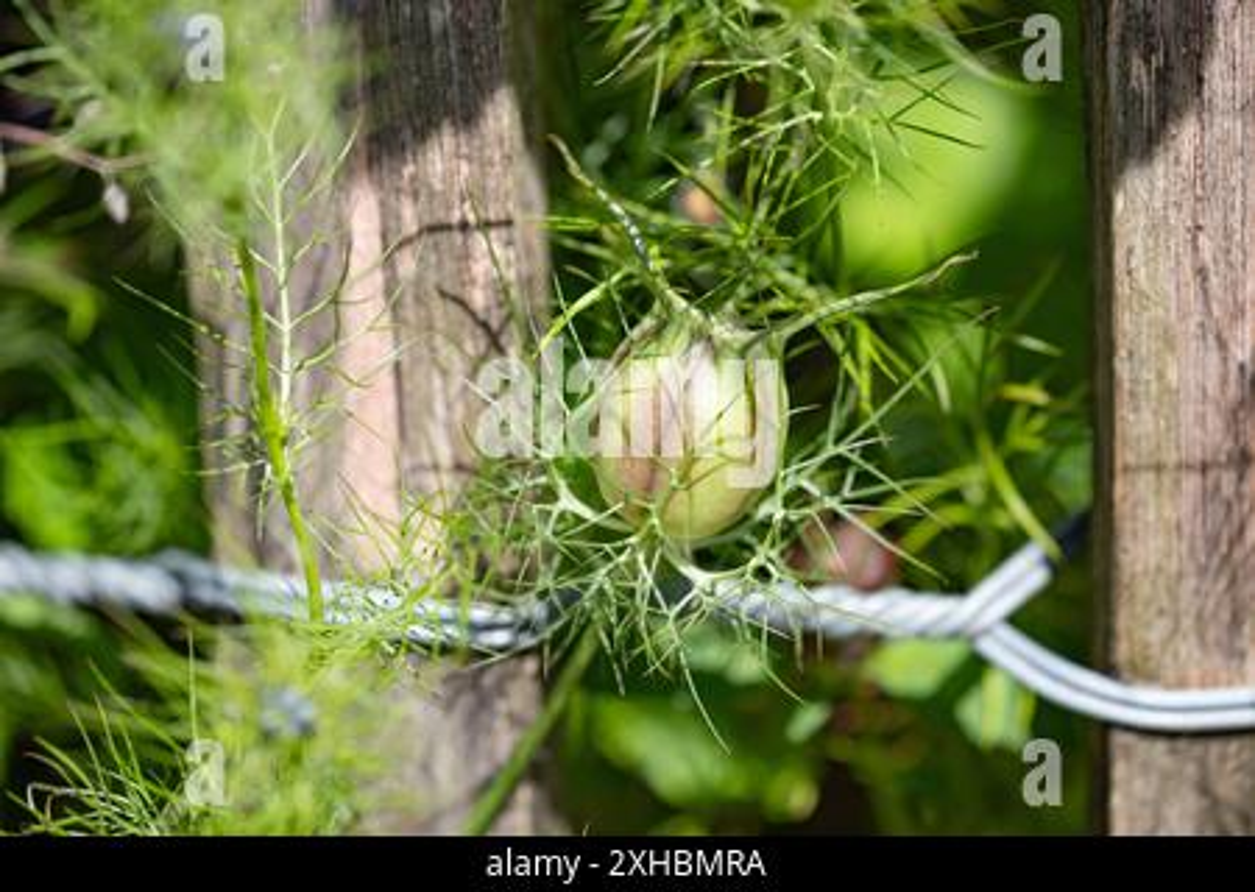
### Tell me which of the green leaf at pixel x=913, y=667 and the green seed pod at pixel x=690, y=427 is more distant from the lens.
It would be the green leaf.

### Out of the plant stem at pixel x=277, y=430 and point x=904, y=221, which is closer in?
The plant stem at pixel x=277, y=430 is nearer the lens.

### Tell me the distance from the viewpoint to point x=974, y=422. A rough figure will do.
37cm.

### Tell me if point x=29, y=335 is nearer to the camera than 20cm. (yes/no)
No.

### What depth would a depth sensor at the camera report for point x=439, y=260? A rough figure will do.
33cm.

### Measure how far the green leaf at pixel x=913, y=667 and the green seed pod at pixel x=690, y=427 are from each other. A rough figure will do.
Around 8cm.

